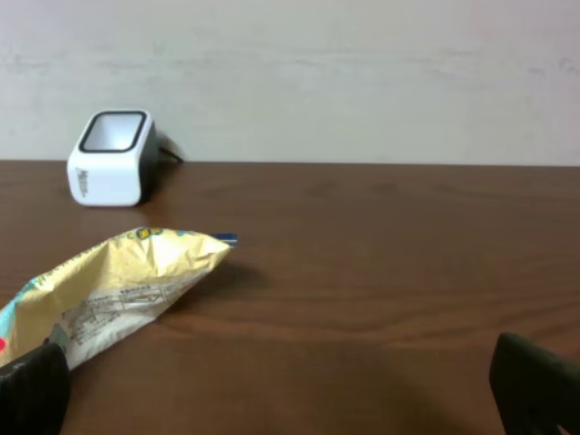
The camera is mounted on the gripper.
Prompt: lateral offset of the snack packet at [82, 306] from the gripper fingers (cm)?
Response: 12.8 to the left

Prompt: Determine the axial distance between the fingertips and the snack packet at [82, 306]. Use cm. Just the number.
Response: 16.0

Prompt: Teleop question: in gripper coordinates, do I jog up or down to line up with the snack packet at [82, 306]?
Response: down

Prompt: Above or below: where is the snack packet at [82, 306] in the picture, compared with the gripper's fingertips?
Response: above

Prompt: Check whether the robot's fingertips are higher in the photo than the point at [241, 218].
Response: no

